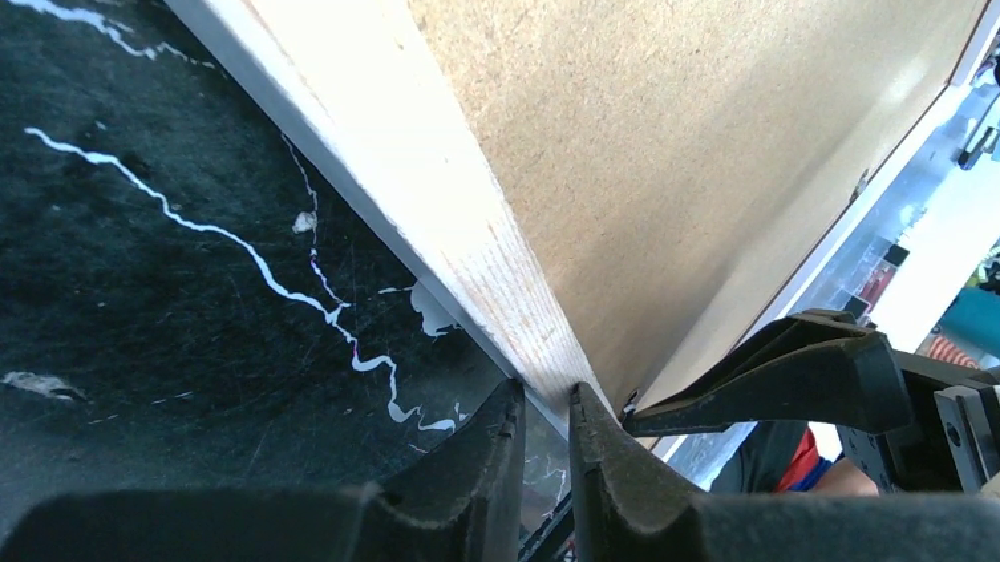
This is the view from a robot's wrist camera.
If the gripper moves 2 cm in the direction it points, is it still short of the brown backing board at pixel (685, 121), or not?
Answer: Yes.
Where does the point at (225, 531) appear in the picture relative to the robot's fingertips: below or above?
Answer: Below.
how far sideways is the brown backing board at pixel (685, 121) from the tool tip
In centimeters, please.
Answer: Right 3.6 cm.
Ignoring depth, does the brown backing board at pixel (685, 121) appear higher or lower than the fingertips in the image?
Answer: Higher.
